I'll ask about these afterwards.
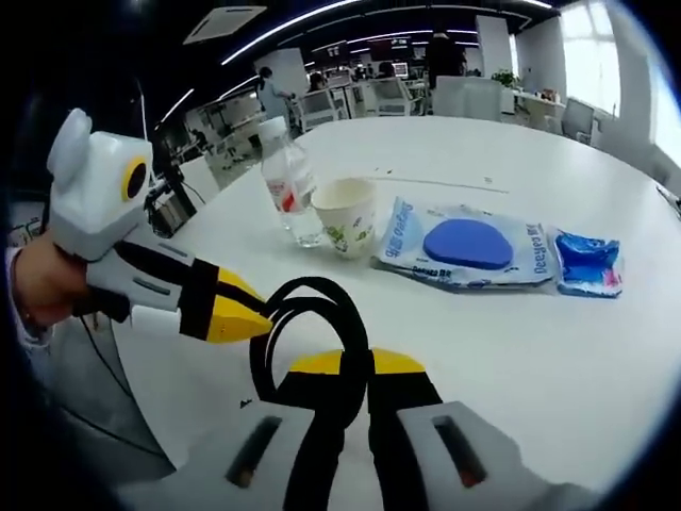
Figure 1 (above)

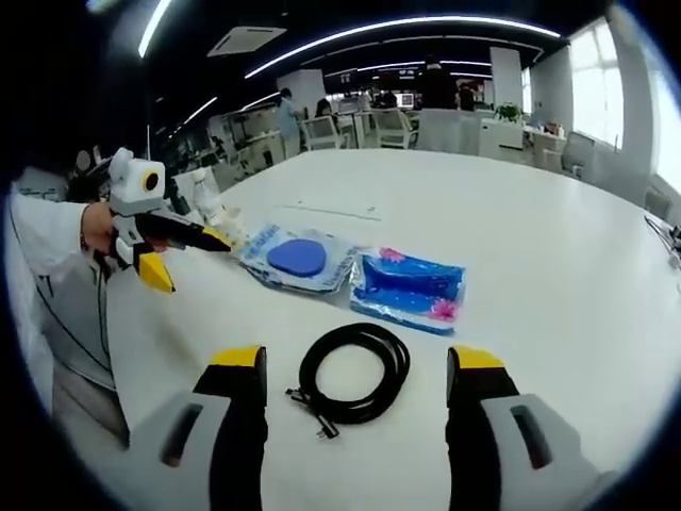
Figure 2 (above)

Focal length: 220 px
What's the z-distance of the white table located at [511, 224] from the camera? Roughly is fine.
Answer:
36 centimeters
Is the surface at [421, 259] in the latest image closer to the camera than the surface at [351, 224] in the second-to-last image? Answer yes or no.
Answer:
No
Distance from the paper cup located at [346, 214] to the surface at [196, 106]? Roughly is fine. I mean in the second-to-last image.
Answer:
582 centimeters
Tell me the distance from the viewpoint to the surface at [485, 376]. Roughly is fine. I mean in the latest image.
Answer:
7 centimeters
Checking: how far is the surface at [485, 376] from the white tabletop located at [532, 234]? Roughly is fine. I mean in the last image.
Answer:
38 centimeters
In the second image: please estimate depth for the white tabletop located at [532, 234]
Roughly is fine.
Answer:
32 centimeters
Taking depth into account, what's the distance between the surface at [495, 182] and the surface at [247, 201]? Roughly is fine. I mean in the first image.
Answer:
53 centimeters
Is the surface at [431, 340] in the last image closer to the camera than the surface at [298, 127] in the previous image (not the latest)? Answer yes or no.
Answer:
Yes
